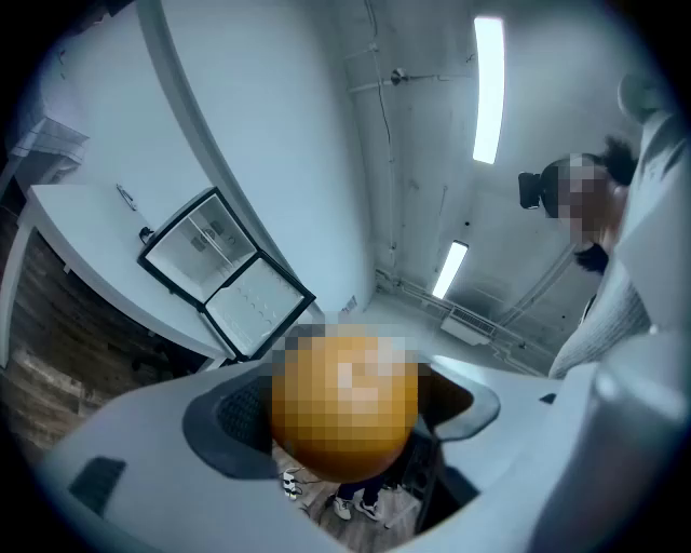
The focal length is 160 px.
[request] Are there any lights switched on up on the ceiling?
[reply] Yes, long light panels are glowing on the ceiling.
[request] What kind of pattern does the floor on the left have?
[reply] Wood-grain planks
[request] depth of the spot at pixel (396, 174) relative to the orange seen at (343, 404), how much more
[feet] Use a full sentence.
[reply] The spot at pixel (396, 174) sits deeper in the scene than the orange seen at (343, 404), by 5.9 feet.
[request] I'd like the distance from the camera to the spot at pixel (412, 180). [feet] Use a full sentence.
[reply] In this image, the depth of the spot at pixel (412, 180) is roughly 6.5 feet.
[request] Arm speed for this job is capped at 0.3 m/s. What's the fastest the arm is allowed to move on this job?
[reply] The arm may move at up to 0.3 m/s.
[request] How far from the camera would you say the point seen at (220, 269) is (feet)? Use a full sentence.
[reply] The point seen at (220, 269) lies at roughly 2.7 feet from the camera.
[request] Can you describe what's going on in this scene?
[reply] A gripper with pale, dark-padded fingers is at a round orange object in a room with pale walls. A white table with an open, dark-framed case on it stands to the left, and a person wearing something dark on their head is at the right. Long lights glow on the ceiling above.
